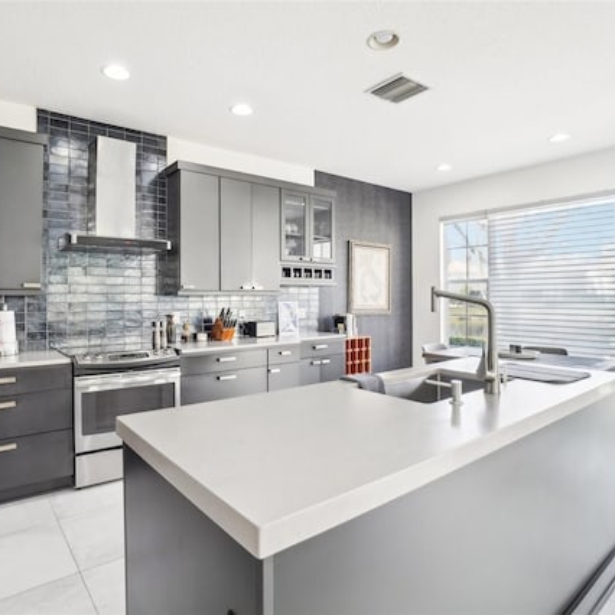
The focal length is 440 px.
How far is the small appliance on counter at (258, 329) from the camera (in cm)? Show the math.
Opposite edges: (242, 328), (276, 328)
Real span ~ 33.1 cm
Span in the image = 276 - 242 = 34 px
Depth = focal length * real span / span in the image = 440 * 33.1 / 34 = 428.4 cm
